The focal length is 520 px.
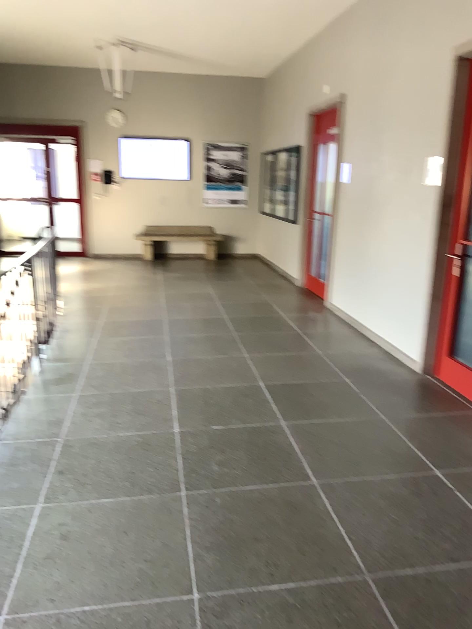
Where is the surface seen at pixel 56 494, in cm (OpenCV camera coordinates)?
(-89, 90, 260)

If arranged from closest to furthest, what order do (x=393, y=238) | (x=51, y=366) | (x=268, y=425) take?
1. (x=268, y=425)
2. (x=51, y=366)
3. (x=393, y=238)

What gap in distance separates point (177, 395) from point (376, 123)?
3193 millimetres

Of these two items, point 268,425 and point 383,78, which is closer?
point 268,425

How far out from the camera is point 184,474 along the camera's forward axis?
2787mm

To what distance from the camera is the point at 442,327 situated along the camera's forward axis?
13.4 feet

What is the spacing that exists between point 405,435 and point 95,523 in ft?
6.28

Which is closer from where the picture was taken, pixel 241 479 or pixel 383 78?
pixel 241 479

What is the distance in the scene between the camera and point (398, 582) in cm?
207

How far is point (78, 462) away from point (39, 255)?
2.11 meters

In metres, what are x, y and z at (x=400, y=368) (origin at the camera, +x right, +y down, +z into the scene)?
(1.38, 0.47, 4.41)

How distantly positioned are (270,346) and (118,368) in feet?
4.73

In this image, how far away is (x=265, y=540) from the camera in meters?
2.28

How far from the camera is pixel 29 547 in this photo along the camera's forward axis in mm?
2221

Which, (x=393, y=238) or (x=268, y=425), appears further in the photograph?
(x=393, y=238)

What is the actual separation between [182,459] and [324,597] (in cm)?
117

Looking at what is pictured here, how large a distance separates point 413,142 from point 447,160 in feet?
1.93

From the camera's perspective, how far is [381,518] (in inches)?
96.5

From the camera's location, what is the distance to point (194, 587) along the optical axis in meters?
2.01

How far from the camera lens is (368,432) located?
3.29m

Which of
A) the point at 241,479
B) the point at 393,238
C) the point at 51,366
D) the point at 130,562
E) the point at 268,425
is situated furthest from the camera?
the point at 393,238

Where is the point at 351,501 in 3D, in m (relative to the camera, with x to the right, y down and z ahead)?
(0.56, 0.93, 2.58)

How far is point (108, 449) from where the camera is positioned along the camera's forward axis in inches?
119
